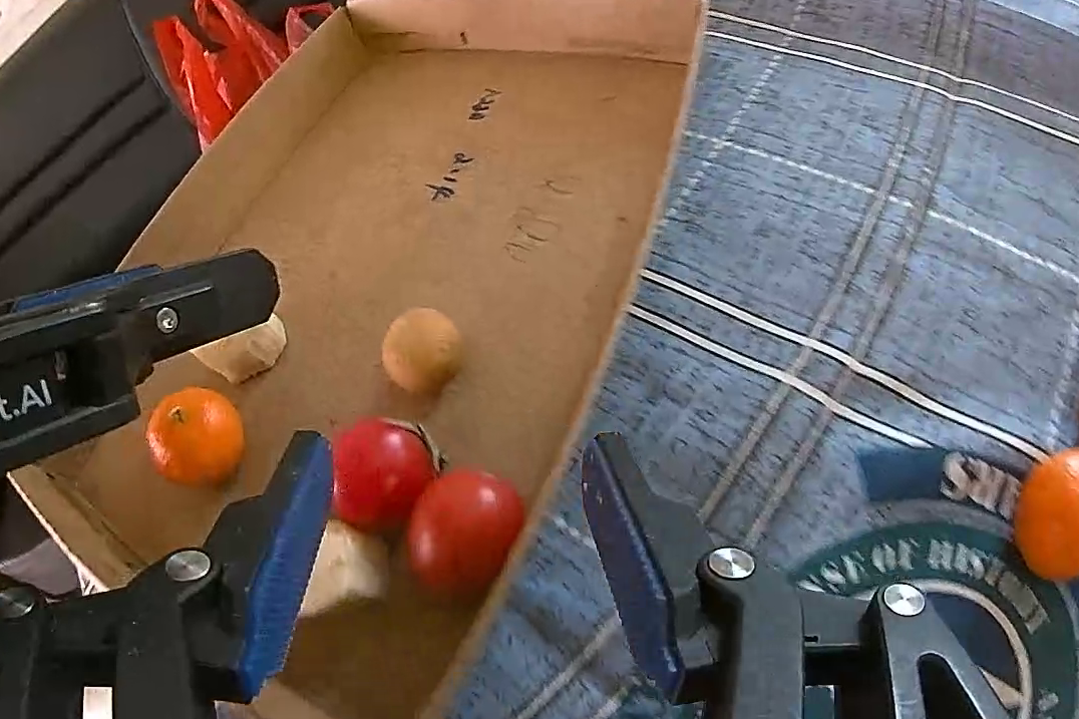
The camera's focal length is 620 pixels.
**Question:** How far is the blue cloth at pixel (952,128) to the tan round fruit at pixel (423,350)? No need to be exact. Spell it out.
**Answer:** twenty-two centimetres

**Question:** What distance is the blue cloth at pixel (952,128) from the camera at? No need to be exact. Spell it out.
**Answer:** eighteen centimetres

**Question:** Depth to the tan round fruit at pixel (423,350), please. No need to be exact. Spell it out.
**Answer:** nineteen centimetres

